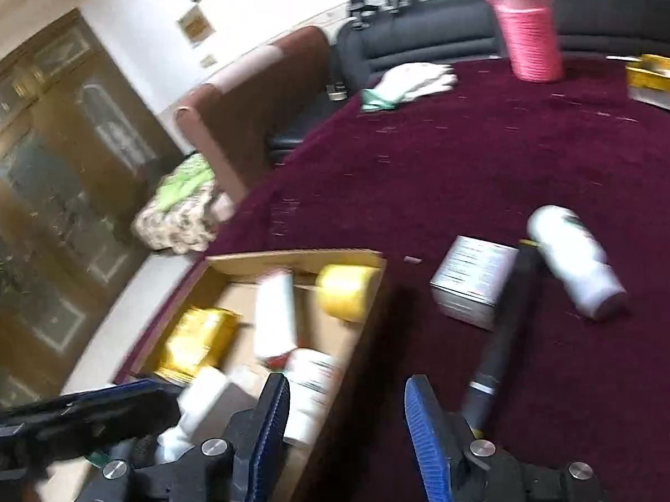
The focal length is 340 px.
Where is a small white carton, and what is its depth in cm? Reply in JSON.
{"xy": [471, 278], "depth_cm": 19.9}
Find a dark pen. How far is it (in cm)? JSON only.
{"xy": [496, 345], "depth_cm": 18.8}
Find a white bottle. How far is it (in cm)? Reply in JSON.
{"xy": [575, 261], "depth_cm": 18.0}
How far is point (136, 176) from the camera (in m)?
2.622
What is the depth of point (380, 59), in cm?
128.1
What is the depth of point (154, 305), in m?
2.120
